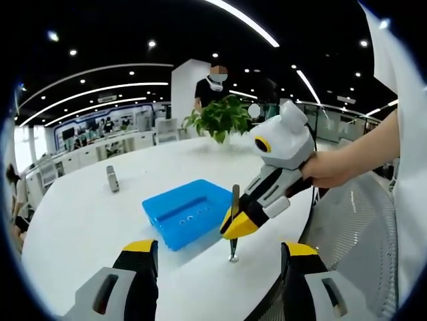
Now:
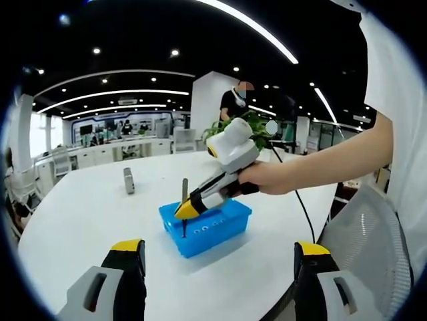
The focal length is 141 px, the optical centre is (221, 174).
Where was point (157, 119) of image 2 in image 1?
[137, 112]
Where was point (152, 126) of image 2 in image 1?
[133, 120]
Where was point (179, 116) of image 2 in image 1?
[160, 106]
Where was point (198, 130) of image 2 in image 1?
[179, 118]
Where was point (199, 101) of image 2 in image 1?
[179, 90]
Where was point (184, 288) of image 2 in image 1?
[174, 283]
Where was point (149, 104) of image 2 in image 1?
[128, 98]
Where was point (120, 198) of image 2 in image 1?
[105, 198]
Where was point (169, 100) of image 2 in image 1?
[148, 92]
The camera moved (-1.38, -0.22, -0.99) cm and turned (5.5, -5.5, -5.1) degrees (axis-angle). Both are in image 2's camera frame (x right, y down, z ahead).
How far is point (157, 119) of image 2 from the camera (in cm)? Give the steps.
Same point in image 1: (137, 112)
Lens distortion: too large to triangulate
Depth ≈ 480.6 cm
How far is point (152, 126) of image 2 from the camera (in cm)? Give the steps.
Same point in image 1: (133, 120)
Lens distortion: too large to triangulate
Depth ≈ 479.6 cm
